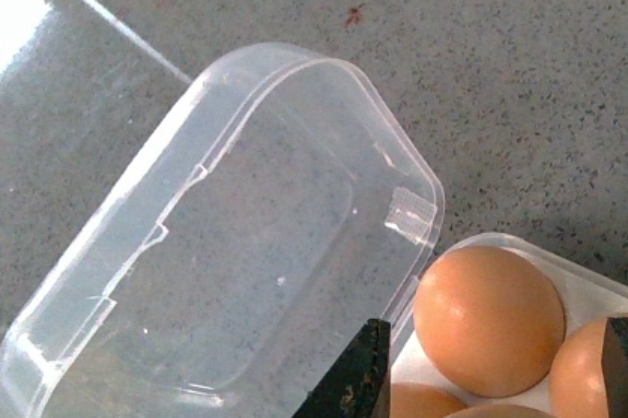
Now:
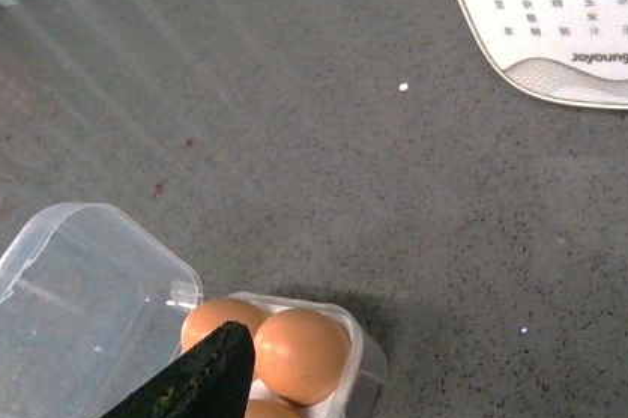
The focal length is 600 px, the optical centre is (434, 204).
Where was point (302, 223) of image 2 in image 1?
[582, 119]
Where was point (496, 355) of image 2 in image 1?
out of view
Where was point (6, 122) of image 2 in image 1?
out of view
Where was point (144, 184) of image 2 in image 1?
[335, 4]
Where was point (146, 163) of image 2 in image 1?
out of view
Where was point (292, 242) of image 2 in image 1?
[562, 147]
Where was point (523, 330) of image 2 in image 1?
out of view
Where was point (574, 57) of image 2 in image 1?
out of view
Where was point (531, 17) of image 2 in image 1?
out of view
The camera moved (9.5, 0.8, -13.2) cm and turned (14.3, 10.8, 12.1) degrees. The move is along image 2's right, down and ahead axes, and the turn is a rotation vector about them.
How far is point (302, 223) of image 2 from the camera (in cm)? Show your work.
Same point in image 1: (582, 119)
Lens distortion: small
With the camera's turn undone = (582, 119) rotated by (-14.3, -10.8, -12.1) degrees = (461, 253)
Shift in x = 461 - 302 = 159 px
Pixels from centre = 461 - 434 = 27 px
Depth = (focal length * move right - pixels from centre * move ahead) / shift = (600 * 9.5 - 27 * (-13.2)) / 159 = (5700 - (-356.4)) / 159 = 6056.4 / 159 = 38.1 cm
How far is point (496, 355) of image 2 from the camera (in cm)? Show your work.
Same point in image 1: out of view, so can't triangulate
Depth ≈ 27.8 cm
